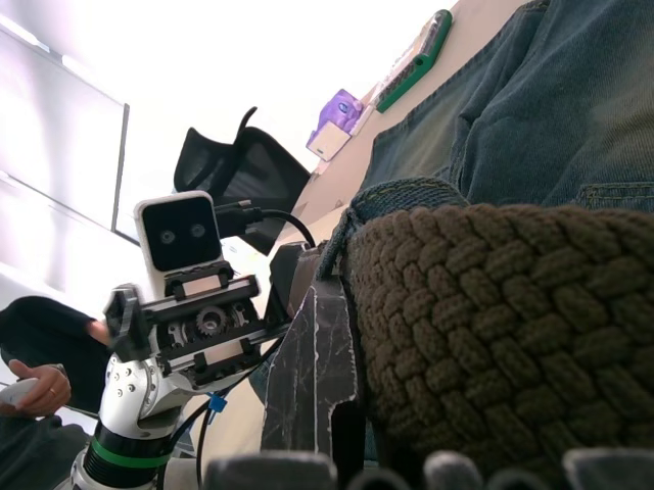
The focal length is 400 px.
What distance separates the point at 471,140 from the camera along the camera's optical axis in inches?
10.41

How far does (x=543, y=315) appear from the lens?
0.201ft

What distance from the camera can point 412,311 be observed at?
2.44 inches

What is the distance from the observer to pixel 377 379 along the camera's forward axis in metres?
0.063

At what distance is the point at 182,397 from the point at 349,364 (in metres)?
0.270

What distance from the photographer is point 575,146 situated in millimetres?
208

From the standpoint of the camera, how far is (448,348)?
0.200 feet

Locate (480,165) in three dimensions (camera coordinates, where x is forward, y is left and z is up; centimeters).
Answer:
(25.3, -9.6, 5.0)

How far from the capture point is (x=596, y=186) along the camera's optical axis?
0.606 ft

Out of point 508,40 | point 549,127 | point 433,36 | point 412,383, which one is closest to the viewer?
point 412,383

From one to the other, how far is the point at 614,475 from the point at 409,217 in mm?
43

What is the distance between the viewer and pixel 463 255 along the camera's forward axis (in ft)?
0.202

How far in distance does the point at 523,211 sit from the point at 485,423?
0.109 ft

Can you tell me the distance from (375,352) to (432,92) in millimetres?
468

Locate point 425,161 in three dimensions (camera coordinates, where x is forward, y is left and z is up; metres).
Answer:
(0.395, -0.096, 0.081)

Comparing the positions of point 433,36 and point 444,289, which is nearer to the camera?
point 444,289

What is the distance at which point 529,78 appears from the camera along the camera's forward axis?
0.866 feet

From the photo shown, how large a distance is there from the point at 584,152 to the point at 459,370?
19.0 cm

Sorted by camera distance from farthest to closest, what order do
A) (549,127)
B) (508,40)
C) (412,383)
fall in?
(508,40)
(549,127)
(412,383)

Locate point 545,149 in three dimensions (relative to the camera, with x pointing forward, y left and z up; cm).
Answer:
(22.2, -12.1, 5.3)

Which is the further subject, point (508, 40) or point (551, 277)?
point (508, 40)

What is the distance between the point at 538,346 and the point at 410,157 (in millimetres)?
399
